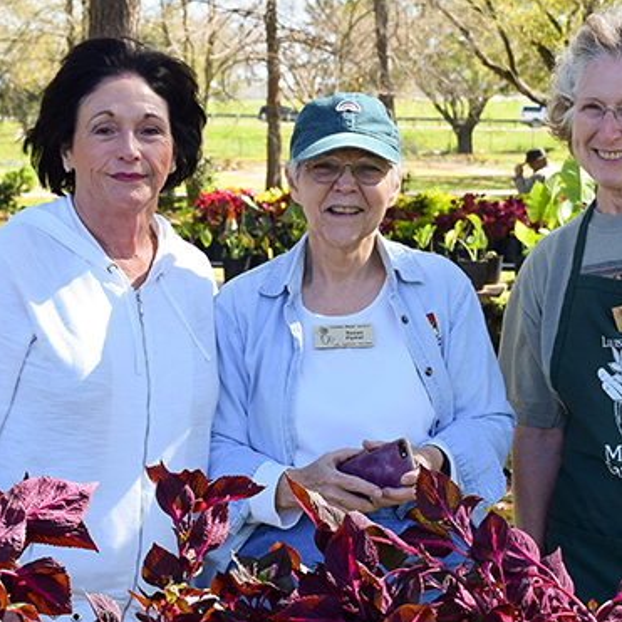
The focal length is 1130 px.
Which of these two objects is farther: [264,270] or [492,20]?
[492,20]

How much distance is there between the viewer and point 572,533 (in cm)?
232

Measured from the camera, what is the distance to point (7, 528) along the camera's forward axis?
1.11 metres

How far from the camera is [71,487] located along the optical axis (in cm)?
116

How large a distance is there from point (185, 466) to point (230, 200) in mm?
8415

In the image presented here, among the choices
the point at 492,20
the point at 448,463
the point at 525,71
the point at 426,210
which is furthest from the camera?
the point at 525,71

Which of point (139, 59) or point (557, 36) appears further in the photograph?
point (557, 36)

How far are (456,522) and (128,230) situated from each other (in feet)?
4.48

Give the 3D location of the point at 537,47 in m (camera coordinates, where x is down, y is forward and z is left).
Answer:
(-4.74, 20.09, -4.07)

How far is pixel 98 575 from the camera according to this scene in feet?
6.98

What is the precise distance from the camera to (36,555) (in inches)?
86.5

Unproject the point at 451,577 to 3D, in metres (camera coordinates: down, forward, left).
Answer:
(0.26, 1.08, -0.14)

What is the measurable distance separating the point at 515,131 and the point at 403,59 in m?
49.6

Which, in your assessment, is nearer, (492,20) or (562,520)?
(562,520)

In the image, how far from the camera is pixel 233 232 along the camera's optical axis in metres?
10.2

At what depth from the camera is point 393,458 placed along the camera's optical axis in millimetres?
1867

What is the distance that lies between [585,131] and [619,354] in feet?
1.51

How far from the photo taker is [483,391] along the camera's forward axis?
87.1 inches

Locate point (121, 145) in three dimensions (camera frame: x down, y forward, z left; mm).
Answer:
(-330, 2271, 375)

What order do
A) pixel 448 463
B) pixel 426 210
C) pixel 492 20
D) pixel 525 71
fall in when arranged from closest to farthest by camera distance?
1. pixel 448 463
2. pixel 426 210
3. pixel 492 20
4. pixel 525 71

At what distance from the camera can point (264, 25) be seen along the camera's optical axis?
20023 mm

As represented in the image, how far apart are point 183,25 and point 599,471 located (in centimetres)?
2385

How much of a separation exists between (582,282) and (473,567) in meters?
1.27
